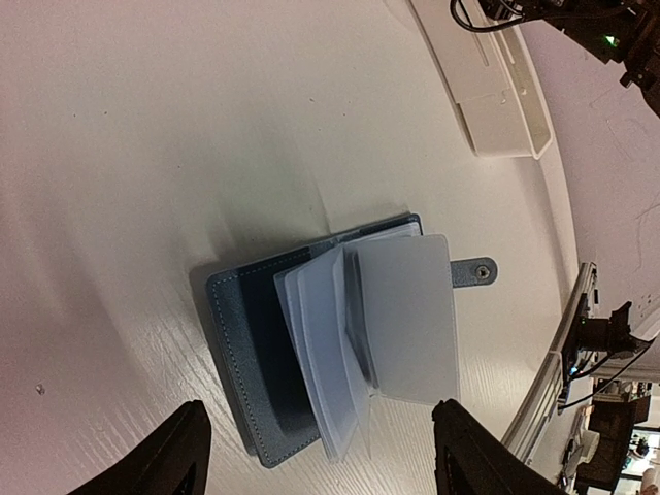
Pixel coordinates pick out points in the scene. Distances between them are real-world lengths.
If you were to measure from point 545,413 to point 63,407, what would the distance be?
0.59 meters

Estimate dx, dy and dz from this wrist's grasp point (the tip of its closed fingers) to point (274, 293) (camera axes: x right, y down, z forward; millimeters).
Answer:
(-21, -28, 70)

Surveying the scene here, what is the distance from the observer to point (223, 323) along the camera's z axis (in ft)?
0.48

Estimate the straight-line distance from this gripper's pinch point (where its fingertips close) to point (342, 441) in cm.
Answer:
6.9

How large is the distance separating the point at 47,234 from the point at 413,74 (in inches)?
10.80

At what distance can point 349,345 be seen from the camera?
187mm

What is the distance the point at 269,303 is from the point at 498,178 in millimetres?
303

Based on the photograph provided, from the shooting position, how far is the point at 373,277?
0.627 feet

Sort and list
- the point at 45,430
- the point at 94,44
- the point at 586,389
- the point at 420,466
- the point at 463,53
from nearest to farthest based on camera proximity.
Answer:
the point at 45,430
the point at 94,44
the point at 420,466
the point at 463,53
the point at 586,389

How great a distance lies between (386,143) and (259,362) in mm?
163

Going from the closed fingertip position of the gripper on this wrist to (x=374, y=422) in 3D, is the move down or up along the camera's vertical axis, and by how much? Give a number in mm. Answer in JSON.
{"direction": "down", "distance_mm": 68}

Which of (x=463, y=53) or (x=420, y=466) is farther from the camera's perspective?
(x=463, y=53)

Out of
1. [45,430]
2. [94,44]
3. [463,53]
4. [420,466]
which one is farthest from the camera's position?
[463,53]

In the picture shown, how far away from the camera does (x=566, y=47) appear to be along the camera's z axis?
0.48m

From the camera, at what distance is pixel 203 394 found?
5.80 inches

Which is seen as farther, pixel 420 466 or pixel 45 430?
pixel 420 466

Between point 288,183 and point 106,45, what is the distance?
11.7 centimetres

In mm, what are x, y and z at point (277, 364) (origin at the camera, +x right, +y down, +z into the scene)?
(-20, 59, 161)

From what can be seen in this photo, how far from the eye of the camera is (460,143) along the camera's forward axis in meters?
0.30

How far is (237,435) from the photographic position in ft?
0.51

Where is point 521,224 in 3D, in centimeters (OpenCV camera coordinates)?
(24.6, -2.1, 38.3)

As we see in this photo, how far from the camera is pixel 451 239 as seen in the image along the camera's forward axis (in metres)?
0.28

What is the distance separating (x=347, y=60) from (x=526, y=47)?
1.769 feet

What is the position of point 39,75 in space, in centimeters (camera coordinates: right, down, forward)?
(-12.2, -7.2, 10.7)

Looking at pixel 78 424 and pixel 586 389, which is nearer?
pixel 78 424

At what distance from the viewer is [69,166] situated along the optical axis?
0.12 meters

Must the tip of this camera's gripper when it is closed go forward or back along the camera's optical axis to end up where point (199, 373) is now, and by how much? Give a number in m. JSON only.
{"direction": "forward", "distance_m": 0.054}
